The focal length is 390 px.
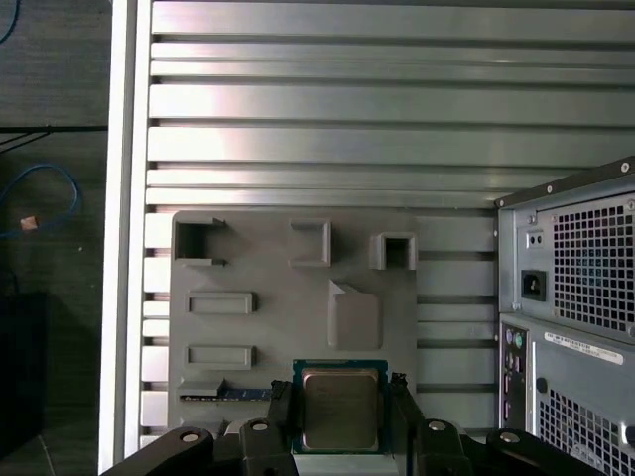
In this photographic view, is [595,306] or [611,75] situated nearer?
[595,306]

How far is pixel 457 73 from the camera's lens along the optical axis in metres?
0.363

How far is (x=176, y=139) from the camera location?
14.10 inches

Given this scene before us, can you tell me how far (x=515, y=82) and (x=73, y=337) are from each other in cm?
131.1

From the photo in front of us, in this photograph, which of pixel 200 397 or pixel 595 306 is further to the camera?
pixel 200 397

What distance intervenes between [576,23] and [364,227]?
0.920ft

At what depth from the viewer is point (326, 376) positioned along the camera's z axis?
0.151m

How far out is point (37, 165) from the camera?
121.7 centimetres

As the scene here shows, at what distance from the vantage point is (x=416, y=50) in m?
0.364

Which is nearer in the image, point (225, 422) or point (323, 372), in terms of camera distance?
point (323, 372)

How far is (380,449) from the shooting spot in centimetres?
15.2

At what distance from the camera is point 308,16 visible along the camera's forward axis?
363 millimetres

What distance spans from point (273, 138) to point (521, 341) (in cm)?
27.2

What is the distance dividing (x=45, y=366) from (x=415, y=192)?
1.297 meters

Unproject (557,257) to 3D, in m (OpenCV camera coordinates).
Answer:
(0.176, 0.011, 0.286)

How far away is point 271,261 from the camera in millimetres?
348

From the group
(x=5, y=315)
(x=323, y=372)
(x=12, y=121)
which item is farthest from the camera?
(x=12, y=121)

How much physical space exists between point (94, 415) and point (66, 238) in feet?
1.786

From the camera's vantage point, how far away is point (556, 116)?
1.190 feet

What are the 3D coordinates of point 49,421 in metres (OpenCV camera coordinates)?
(-0.810, 0.540, 1.168)

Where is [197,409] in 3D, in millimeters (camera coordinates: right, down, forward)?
(-105, 145, 341)

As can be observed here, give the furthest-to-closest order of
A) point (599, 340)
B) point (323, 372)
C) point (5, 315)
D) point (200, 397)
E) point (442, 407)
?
1. point (5, 315)
2. point (442, 407)
3. point (200, 397)
4. point (599, 340)
5. point (323, 372)

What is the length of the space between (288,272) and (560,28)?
342 mm
